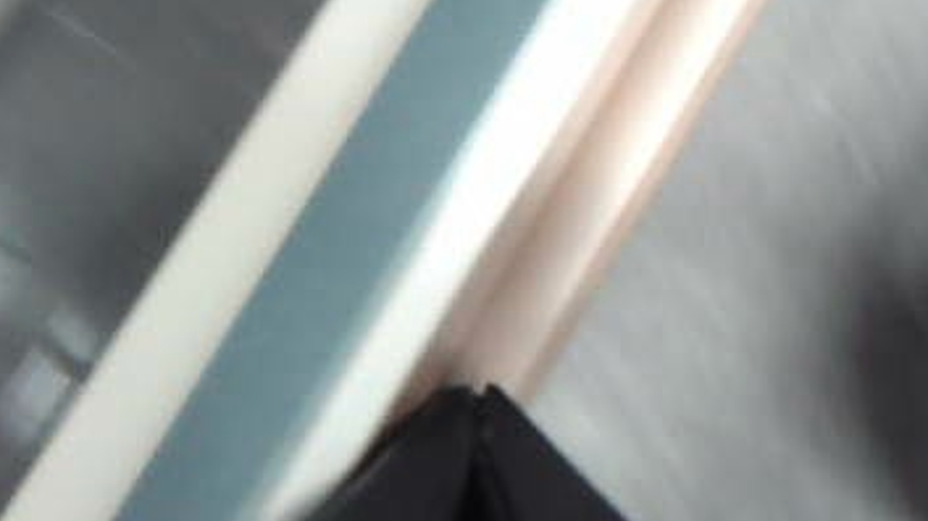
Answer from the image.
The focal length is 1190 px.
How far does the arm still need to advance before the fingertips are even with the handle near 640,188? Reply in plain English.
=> Ignoring sideways offset, the handle near 640,188 is ahead of the fingertips along the gripper's axis by 2.9 centimetres.
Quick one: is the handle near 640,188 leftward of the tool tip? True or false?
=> False
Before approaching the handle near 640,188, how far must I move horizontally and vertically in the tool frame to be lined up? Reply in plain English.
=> The in-plane displacement from the gripper axis to the handle near 640,188 amounts to 1.9 centimetres to the right and 2.1 centimetres up.
